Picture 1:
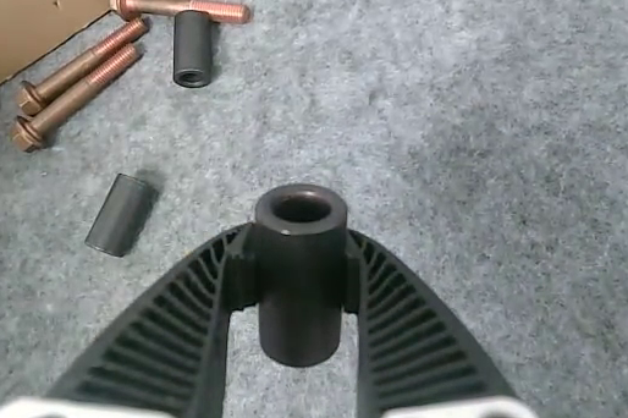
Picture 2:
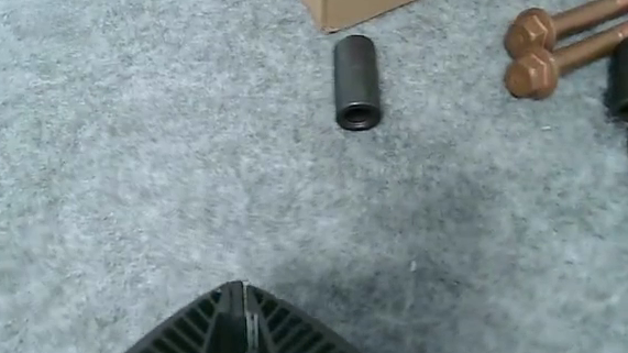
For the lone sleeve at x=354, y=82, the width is 0.017 meters.
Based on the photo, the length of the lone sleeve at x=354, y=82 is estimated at 0.038 meters.
